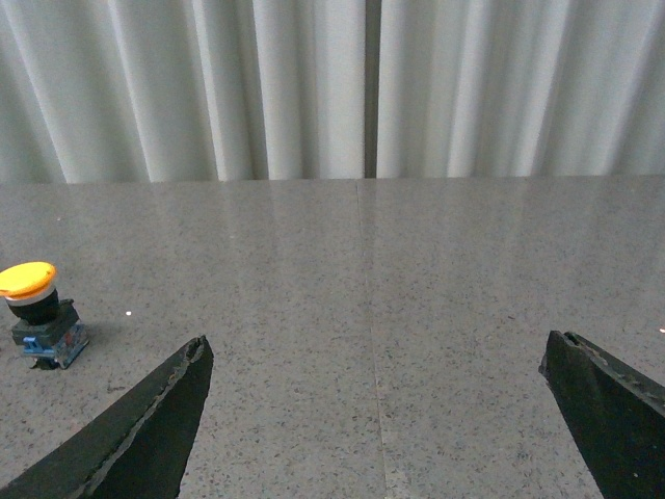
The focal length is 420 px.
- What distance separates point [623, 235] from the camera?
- approximately 0.499 metres
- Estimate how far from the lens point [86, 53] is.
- approximately 0.620 metres
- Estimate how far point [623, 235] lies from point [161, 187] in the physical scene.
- approximately 0.653 metres
